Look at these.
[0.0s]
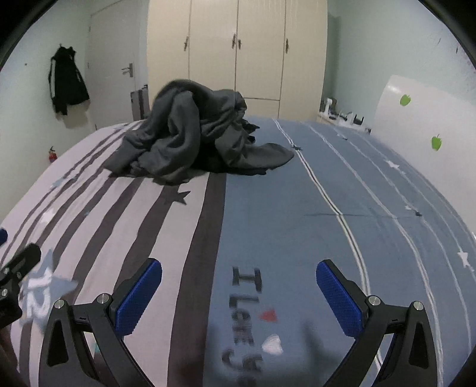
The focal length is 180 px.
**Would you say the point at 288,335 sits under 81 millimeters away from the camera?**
No.

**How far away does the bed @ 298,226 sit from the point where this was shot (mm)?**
Approximately 327 millimeters.

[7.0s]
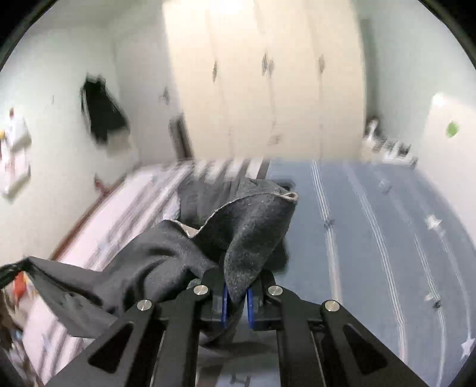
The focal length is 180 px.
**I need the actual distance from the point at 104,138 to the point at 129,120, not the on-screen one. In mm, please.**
Approximately 578 millimeters.

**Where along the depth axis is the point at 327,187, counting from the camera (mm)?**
Approximately 704 millimeters.

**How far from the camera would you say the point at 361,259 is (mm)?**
Approximately 424 millimeters.

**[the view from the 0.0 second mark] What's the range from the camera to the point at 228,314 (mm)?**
Approximately 199 millimeters.

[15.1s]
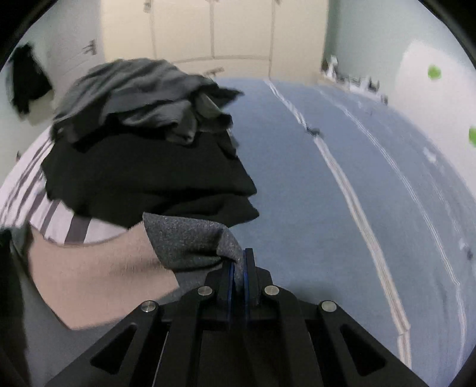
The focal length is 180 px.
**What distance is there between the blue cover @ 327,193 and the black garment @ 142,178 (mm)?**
Approximately 211 millimeters.

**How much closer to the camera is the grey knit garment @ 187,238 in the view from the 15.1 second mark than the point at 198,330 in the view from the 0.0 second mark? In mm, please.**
65 millimeters.

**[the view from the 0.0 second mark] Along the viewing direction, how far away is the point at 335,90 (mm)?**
Approximately 1515 millimeters.

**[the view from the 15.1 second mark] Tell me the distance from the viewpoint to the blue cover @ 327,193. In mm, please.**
Approximately 210 millimeters.

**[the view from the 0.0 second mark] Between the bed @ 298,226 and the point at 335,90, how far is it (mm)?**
Approximately 2017 millimeters.

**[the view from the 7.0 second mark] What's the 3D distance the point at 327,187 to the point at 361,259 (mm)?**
Approximately 364 millimeters.

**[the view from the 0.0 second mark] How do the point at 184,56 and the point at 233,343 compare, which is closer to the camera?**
The point at 233,343.

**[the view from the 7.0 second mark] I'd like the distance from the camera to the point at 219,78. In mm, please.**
Approximately 1165 millimeters.

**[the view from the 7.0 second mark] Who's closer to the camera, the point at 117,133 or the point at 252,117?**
The point at 252,117.

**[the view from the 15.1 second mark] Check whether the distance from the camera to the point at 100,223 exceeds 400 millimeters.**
No.

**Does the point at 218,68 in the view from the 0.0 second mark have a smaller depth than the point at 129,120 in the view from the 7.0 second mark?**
Yes.

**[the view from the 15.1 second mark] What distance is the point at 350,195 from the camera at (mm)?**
Approximately 209 millimeters.

